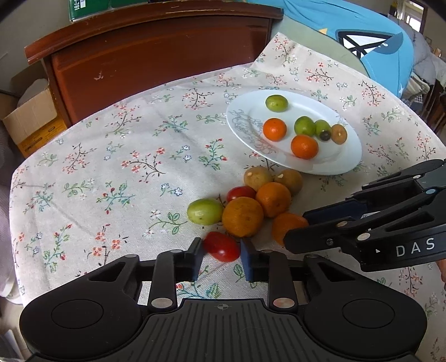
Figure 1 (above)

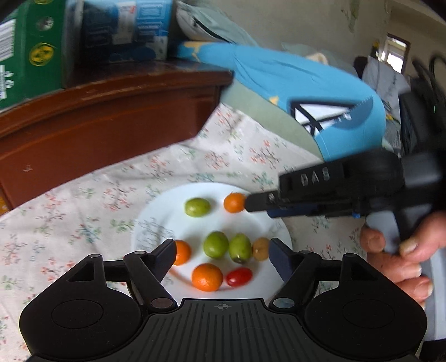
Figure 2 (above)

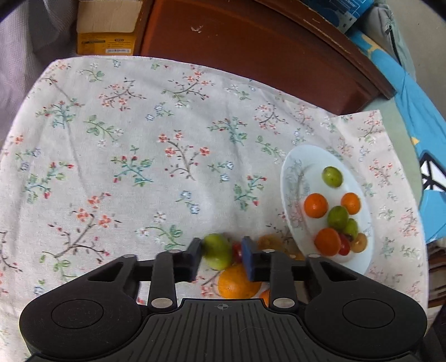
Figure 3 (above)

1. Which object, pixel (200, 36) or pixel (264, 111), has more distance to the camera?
Between pixel (200, 36) and pixel (264, 111), the greater distance from the camera belongs to pixel (264, 111).
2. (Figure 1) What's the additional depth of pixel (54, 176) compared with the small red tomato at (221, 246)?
Seen from the camera, pixel (54, 176) lies further off than the small red tomato at (221, 246) by about 5.5cm.
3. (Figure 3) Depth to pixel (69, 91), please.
The camera is separated from pixel (69, 91) by 17.3cm.
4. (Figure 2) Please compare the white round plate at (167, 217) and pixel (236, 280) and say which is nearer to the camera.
Comparing how far the white round plate at (167, 217) and pixel (236, 280) are from the camera, the nearer is pixel (236, 280).
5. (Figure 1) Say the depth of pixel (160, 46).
Relative to the camera, pixel (160, 46) sits at a depth of 26.5cm.
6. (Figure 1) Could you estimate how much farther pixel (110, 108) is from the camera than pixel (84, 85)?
Seen from the camera, pixel (110, 108) lies further off than pixel (84, 85) by about 5.3cm.
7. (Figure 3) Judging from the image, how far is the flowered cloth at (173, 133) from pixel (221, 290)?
The flowered cloth at (173, 133) and pixel (221, 290) are 16.1cm apart.
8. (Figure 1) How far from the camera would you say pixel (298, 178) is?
The camera sees pixel (298, 178) at a depth of 19.9cm.
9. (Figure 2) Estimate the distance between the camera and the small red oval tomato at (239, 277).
The camera is separated from the small red oval tomato at (239, 277) by 21.8cm.
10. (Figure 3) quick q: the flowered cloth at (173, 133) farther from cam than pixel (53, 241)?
Yes.
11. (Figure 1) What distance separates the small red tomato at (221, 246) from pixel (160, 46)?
The distance from the small red tomato at (221, 246) to pixel (160, 46) is 31.6cm.
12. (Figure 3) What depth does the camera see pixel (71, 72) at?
Relative to the camera, pixel (71, 72) sits at a depth of 17.8cm.
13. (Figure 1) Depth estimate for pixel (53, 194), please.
Looking through the camera, pixel (53, 194) is about 19.0cm away.
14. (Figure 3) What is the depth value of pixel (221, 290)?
Pixel (221, 290) appears at a camera distance of 15.1cm.
